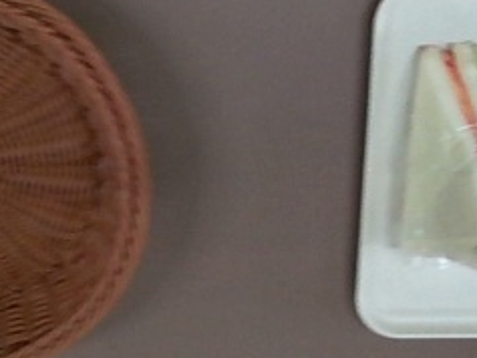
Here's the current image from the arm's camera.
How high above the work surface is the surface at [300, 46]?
0.0 in.
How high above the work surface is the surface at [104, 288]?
2.4 in.
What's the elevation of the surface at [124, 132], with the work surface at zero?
2.3 in.
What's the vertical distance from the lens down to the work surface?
20.3 in.
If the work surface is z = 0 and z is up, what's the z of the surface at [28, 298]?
1.0 in.
